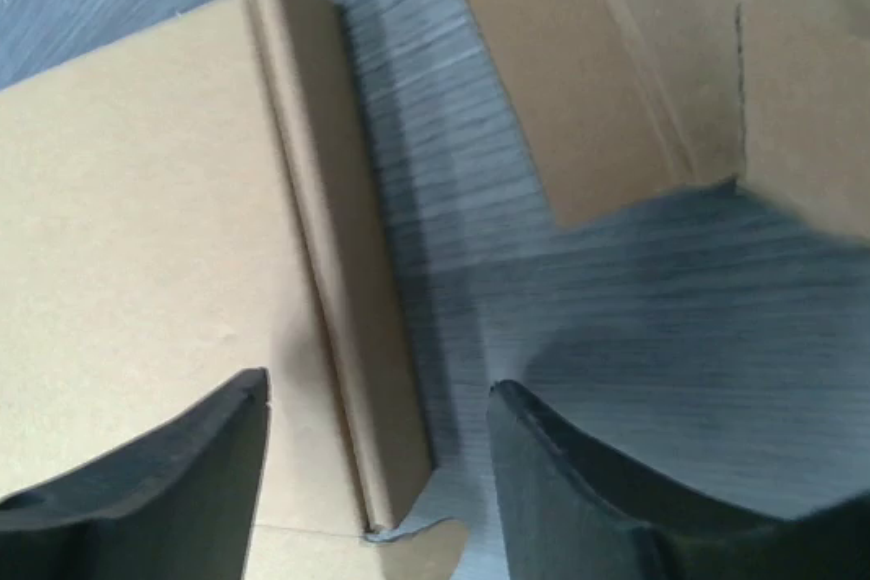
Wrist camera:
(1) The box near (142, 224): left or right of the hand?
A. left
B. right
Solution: A. left
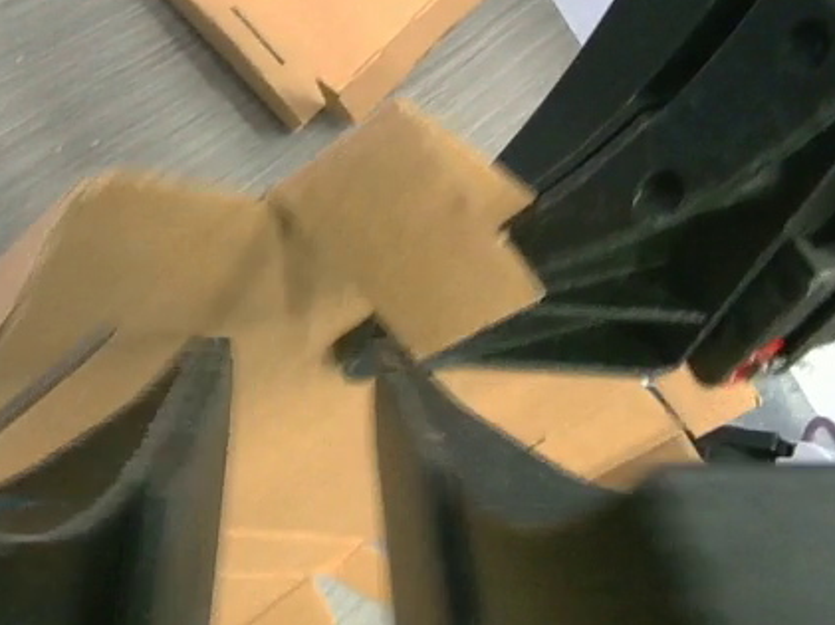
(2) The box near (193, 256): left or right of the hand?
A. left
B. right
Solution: A. left
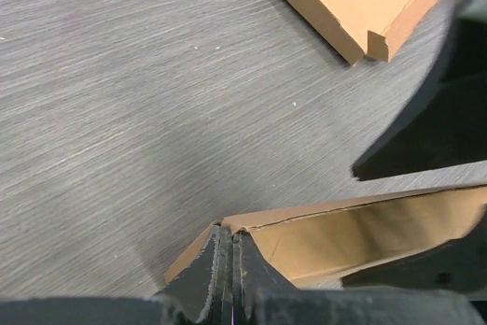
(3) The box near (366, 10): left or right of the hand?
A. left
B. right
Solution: B. right
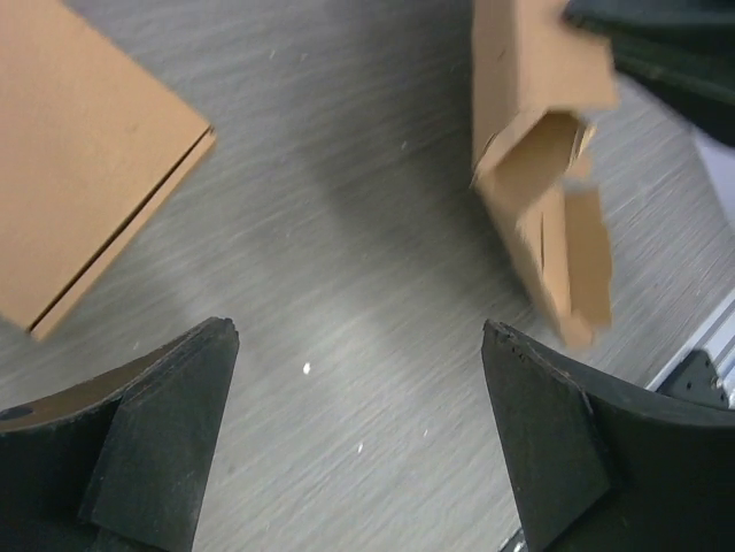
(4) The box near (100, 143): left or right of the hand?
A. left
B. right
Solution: A. left
